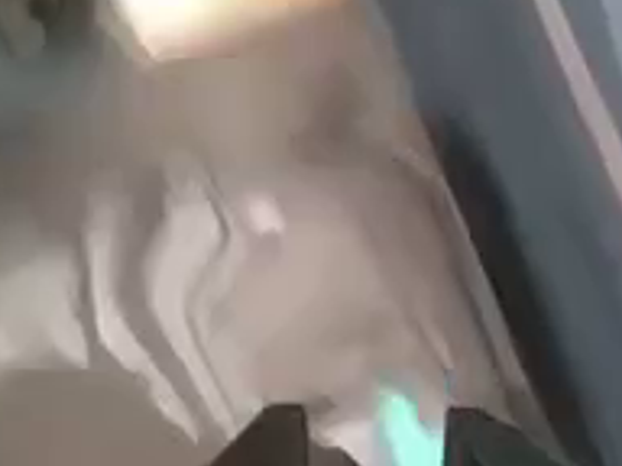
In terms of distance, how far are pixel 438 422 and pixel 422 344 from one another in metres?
0.014

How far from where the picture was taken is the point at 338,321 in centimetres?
18.8

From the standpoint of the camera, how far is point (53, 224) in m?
0.184

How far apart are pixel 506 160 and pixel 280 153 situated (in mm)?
40

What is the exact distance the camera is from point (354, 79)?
0.197 metres

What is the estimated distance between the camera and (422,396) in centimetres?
18.9

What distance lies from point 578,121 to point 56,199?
91mm

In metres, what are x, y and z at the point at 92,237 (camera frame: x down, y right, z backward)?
(0.001, -0.038, -0.184)

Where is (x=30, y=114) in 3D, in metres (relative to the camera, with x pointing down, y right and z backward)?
(-0.021, -0.050, -0.187)

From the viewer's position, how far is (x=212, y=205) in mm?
189

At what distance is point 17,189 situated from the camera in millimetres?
184

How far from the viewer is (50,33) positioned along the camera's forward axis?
0.628 ft

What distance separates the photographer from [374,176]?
0.638 feet

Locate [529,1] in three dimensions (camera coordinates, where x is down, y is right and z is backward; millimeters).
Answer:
(-40, 38, -186)

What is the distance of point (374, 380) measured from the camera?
0.188m

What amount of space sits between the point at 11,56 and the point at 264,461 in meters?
0.124

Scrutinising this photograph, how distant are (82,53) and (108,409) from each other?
0.064 meters
